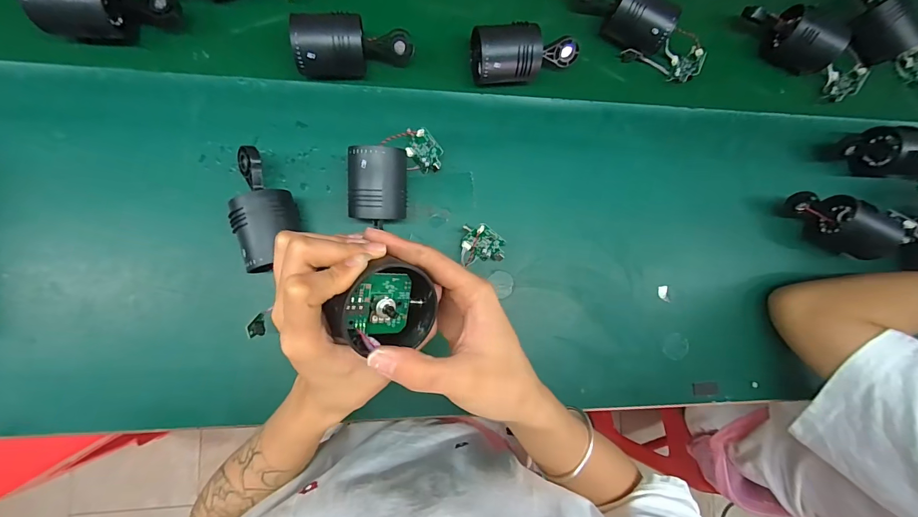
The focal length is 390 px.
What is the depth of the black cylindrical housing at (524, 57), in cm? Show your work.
Edge pixels: (470, 55), (579, 50)
True size ≈ 11.6 cm
Apparent size = √((579 - 470)² + (55 - 50)²) = 109 px
Distance from the camera = focal length × true size / apparent size = 390 × 11.6 / 109 = 41.5 cm
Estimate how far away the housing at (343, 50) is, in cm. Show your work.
Edge pixels: (291, 46), (413, 46)
True size ≈ 12.6 cm
Apparent size = 413 - 291 = 122 px
Distance from the camera = focal length × true size / apparent size = 390 × 12.6 / 122 = 40.3 cm
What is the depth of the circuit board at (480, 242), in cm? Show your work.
Edge pixels: (460, 244), (505, 244)
True size ≈ 4.6 cm
Apparent size = 505 - 460 = 45 px
Distance from the camera = focal length × true size / apparent size = 390 × 4.6 / 45 = 39.9 cm
